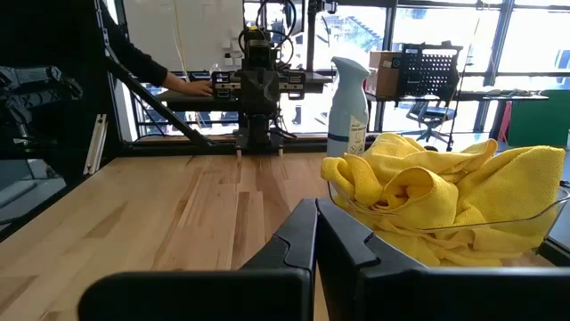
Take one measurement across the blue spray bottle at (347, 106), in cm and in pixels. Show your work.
Physical span ≈ 5.1 cm
Edge pixels: (332, 106), (366, 108)
Apparent span = √((366 - 332)² + (108 - 106)²) = 34 px
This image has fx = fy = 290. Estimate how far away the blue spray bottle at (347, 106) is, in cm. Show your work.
Depth = focal length × physical span / apparent span = 290 × 5.1 / 34 = 43.5 cm
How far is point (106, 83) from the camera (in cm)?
65.6
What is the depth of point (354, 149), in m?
0.439
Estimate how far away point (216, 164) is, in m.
0.684
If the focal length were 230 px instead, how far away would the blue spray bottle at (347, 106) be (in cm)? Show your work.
Depth = focal length × physical span / apparent span = 230 × 5.1 / 34 = 34.5 cm
